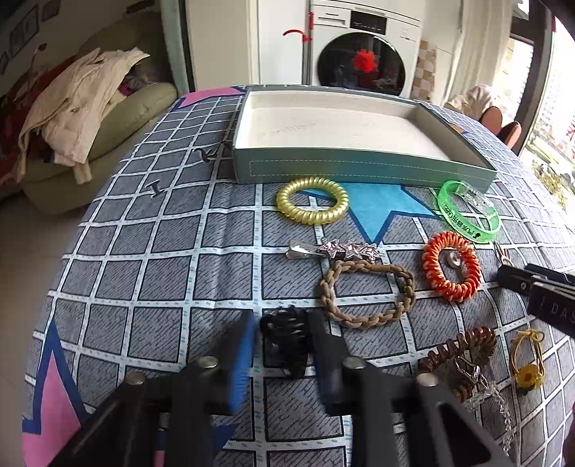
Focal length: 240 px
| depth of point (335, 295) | 13.9 cm |
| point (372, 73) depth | 105.5 cm |
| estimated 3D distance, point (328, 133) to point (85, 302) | 30.2 cm |
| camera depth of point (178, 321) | 12.5 cm |
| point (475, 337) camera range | 9.4 cm |
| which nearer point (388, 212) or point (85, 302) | point (85, 302) |
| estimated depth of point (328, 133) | 27.5 cm |
